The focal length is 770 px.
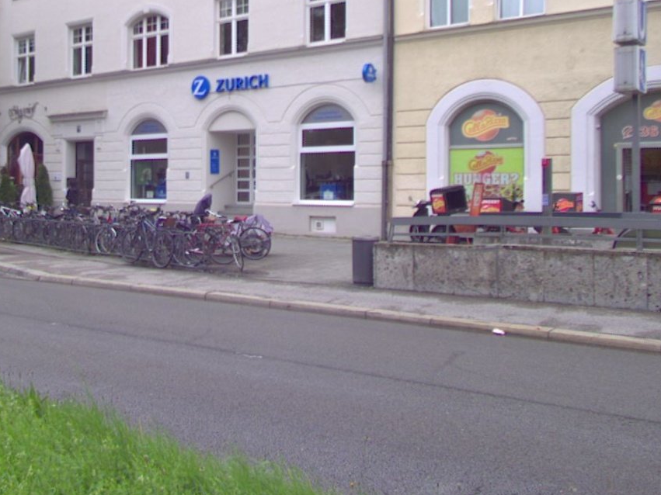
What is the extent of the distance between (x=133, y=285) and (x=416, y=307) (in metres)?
4.82

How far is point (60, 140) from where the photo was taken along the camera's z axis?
2736 cm

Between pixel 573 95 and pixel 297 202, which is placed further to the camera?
pixel 297 202

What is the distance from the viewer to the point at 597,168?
1865 centimetres

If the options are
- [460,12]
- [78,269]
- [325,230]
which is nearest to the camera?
[78,269]

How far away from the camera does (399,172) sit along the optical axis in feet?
68.3

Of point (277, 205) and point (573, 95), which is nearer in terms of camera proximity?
point (573, 95)

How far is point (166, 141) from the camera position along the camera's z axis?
24987 mm

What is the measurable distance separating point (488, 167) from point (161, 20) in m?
12.3

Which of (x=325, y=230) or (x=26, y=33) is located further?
(x=26, y=33)

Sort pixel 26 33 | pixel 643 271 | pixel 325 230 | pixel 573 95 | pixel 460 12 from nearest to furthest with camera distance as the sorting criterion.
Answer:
pixel 643 271
pixel 573 95
pixel 460 12
pixel 325 230
pixel 26 33

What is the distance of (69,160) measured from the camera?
27.6m

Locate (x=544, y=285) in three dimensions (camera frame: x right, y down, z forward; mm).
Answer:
(2688, 446, 10825)

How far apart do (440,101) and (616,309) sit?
35.2 feet

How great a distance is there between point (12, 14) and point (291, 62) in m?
13.6

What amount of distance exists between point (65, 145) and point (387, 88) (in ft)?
43.0

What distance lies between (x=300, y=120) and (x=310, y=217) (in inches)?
109

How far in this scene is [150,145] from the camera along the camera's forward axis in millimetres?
28049

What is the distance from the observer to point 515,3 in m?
19.6

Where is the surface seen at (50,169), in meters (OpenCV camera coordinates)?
(-10.46, -2.79, 27.78)

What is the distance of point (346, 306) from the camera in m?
10.7

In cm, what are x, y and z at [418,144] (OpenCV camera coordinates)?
(219, -258, 2054)

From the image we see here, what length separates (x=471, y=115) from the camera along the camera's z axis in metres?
20.2
